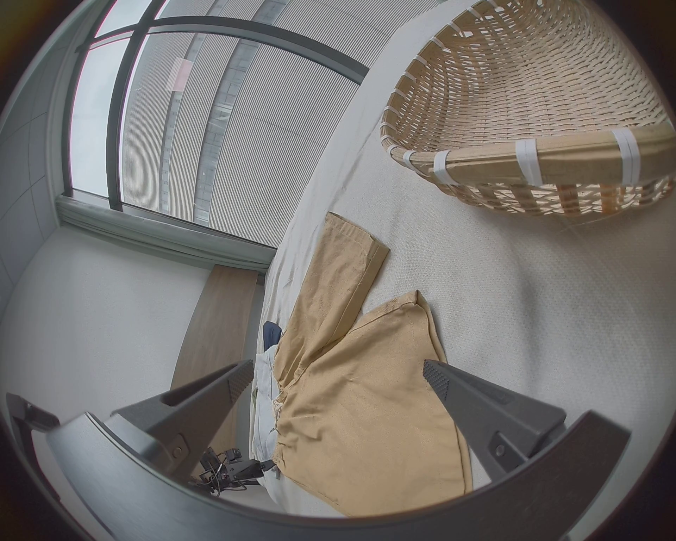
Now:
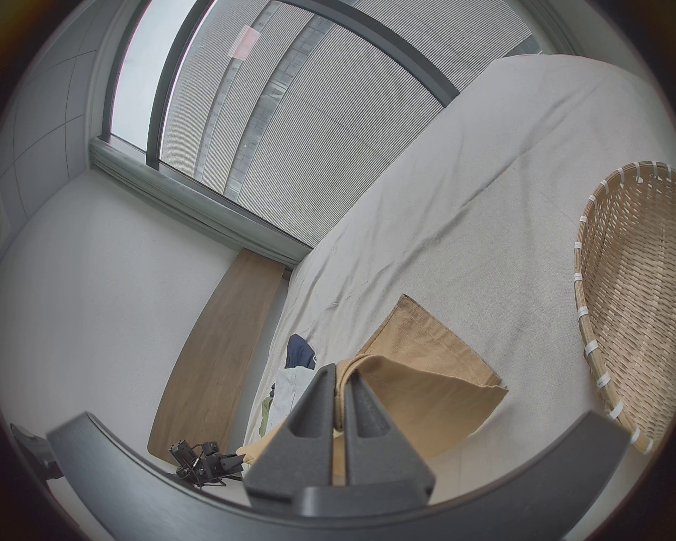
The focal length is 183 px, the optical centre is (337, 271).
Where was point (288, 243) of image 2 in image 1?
[254, 249]
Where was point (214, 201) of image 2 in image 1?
[178, 227]
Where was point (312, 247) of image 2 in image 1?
[276, 248]
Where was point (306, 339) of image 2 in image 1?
[276, 322]
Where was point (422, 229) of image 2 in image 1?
[336, 186]
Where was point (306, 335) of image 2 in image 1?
[276, 319]
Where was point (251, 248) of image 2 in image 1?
[222, 262]
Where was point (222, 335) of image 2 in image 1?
[210, 346]
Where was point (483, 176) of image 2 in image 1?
[372, 124]
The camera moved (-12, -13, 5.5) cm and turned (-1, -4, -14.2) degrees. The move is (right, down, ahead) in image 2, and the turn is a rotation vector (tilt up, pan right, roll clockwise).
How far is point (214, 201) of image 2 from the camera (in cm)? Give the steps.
In image 1: (178, 227)
Lens distortion: too large to triangulate
Estimated depth ~ 111.6 cm
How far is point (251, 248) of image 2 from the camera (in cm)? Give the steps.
In image 1: (222, 262)
Lens distortion: too large to triangulate
Estimated depth ~ 135.3 cm
